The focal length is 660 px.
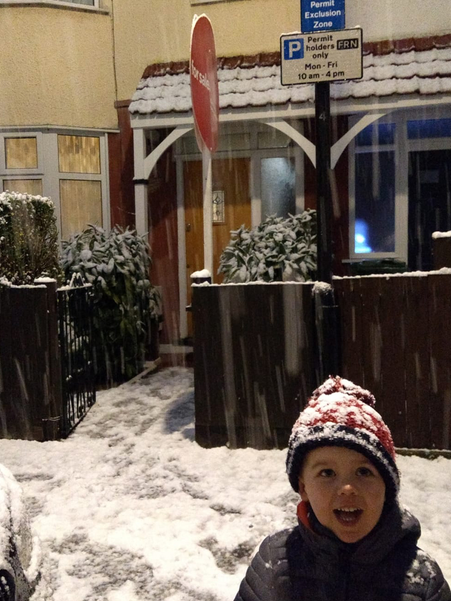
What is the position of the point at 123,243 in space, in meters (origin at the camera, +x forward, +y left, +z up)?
(7.96, 1.24, 0.69)

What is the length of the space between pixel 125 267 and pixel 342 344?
3.32 meters

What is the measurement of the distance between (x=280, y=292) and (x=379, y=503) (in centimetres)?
360

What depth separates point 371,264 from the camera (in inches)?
305

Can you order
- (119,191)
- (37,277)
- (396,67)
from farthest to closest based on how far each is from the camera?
(119,191)
(396,67)
(37,277)

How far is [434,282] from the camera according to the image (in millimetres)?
4987

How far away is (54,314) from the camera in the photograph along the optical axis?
225 inches

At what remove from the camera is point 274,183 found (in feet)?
30.8

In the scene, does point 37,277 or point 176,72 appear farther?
point 176,72

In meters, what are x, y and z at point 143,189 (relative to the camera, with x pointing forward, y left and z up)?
(8.86, 1.11, 1.51)

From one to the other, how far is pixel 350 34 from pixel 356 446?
399 centimetres

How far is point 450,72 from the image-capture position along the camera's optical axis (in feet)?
25.1

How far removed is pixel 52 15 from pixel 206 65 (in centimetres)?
446

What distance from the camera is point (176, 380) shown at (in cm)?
801

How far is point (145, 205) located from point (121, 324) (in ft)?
6.59

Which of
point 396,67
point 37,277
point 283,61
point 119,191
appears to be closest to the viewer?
point 283,61

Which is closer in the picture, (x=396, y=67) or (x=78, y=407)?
(x=78, y=407)

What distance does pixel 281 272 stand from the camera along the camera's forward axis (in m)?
6.95

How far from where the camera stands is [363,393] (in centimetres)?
201

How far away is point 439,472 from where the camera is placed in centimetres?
482

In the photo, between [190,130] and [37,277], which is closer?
[37,277]

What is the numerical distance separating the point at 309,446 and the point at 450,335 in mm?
3438

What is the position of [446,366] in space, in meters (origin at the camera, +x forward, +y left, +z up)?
(4.98, -1.65, -0.49)
